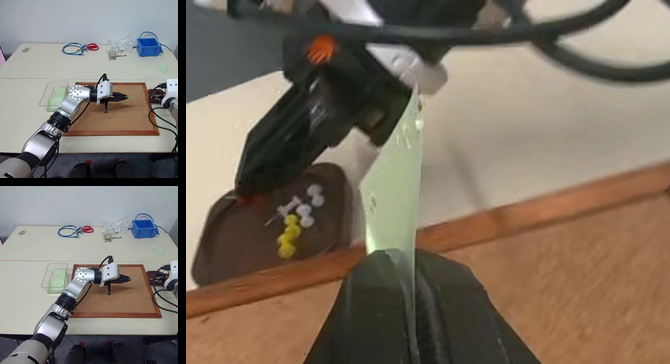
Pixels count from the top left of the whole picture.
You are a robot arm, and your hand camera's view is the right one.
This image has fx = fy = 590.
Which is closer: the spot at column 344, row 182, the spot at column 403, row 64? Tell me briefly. It looks like the spot at column 403, row 64 is nearer.
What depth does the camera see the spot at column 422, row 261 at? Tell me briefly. Estimated at 8.7 cm.
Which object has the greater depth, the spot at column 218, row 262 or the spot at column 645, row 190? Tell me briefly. The spot at column 218, row 262 is the more distant one.
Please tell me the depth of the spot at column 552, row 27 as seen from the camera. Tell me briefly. About 22.8 cm.
